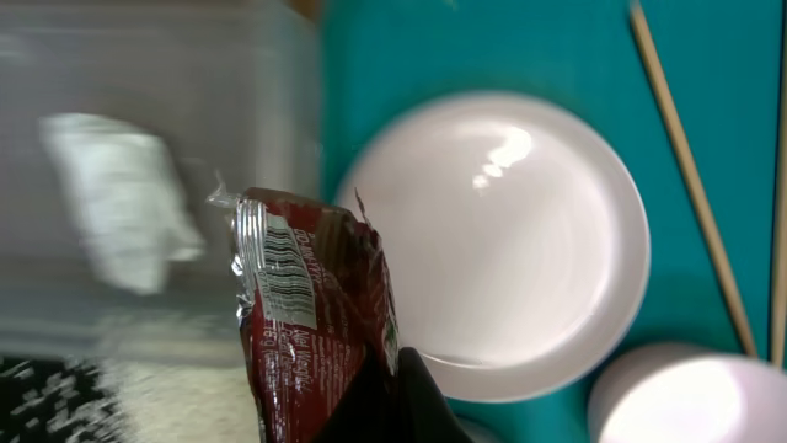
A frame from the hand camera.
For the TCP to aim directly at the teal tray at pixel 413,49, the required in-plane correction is 1.2 centimeters to the right and 6.0 centimeters up.
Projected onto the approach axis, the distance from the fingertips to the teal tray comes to 19.7 centimeters.
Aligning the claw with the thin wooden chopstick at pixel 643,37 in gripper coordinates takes 14.5 centimeters to the right and 6.8 centimeters up.
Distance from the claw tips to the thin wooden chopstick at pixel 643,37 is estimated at 24.3 centimeters.
